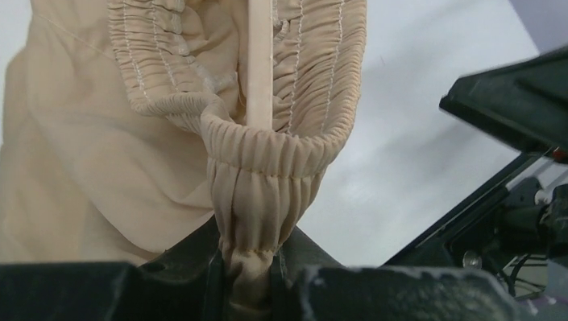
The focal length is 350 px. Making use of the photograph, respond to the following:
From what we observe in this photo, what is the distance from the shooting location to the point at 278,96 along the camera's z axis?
12.1cm

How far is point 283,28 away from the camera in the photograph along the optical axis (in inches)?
4.92

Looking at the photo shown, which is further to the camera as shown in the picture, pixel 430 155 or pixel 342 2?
pixel 430 155

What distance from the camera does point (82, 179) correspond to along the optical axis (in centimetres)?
27.9

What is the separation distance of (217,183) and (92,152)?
9.63 inches

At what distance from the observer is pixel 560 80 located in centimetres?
21.1

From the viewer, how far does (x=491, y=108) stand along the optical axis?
0.225m

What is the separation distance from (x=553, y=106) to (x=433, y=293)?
0.238m

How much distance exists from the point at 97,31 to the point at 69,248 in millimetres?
204

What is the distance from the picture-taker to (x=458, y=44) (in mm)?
522

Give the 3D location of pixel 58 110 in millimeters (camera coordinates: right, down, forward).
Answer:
(-200, -44, 300)

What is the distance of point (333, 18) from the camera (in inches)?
4.83

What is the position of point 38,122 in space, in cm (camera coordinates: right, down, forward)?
(-21.6, -3.3, 29.5)

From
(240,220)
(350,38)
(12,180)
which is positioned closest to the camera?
(240,220)

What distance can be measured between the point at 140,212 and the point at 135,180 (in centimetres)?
2.6

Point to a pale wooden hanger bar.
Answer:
[259, 47]

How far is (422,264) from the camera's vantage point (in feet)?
1.392

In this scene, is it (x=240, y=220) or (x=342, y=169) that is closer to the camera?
(x=240, y=220)
